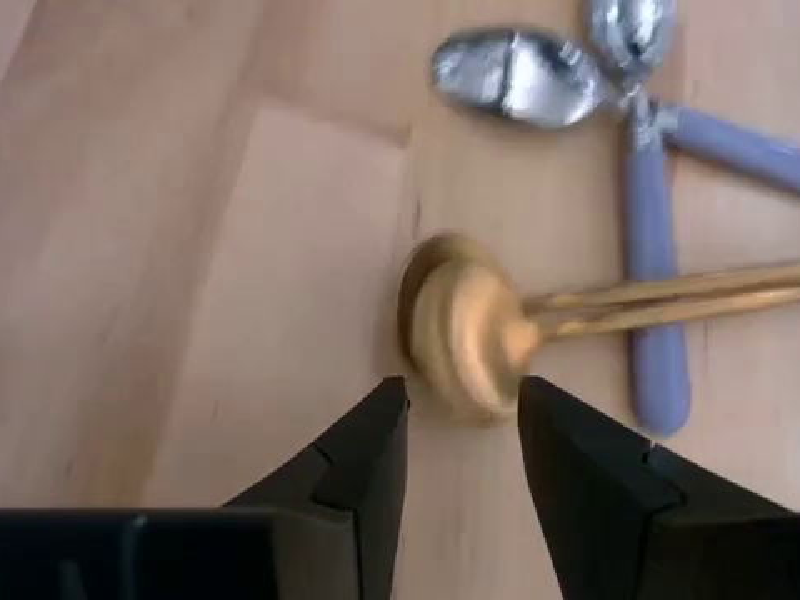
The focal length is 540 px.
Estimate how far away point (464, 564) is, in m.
0.13
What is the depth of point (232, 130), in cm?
13.0
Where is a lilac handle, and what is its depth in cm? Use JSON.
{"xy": [725, 142], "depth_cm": 18.3}
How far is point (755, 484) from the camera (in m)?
0.17
